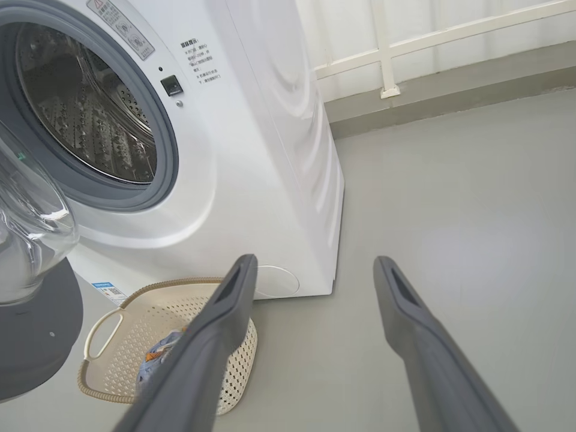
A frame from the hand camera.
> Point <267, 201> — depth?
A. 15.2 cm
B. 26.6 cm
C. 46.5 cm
C
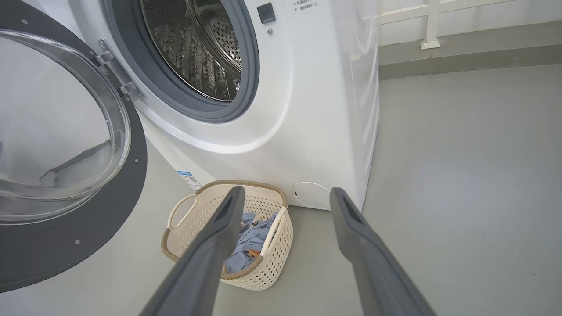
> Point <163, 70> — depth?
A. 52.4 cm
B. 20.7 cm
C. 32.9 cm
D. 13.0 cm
A
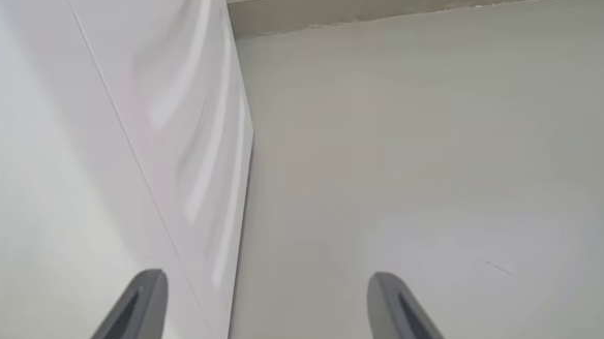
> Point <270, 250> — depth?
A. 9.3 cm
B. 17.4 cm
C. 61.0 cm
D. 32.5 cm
C
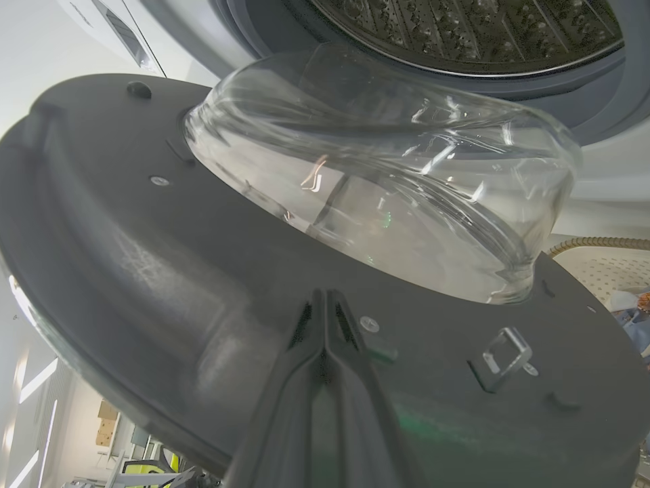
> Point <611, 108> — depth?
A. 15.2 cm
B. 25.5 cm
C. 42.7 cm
B
